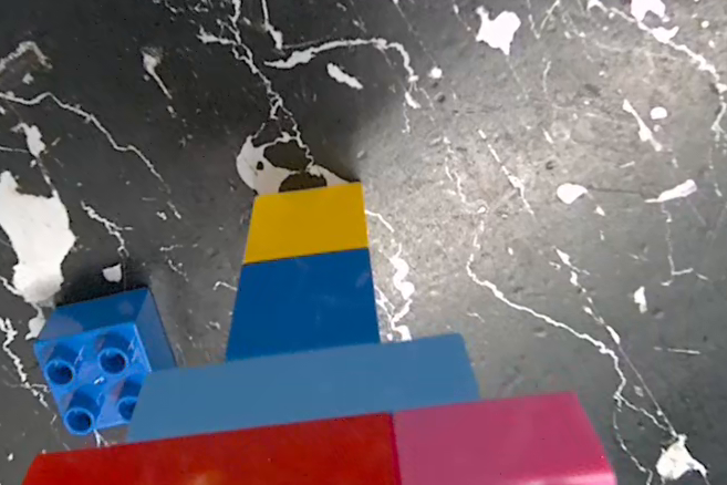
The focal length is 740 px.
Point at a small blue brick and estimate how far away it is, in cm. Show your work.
Position in the image: (100, 347)
Edge pixels: (45, 383), (166, 337)
Apparent size = sqrt((166 - 45)^2 + (383 - 337)^2) = 129 px
Real size ≈ 3.6 cm
Distance = focal length * real size / apparent size = 740 * 3.6 / 129 = 20.7 cm
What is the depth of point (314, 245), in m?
0.185
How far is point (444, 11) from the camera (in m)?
0.198
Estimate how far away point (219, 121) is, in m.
0.209
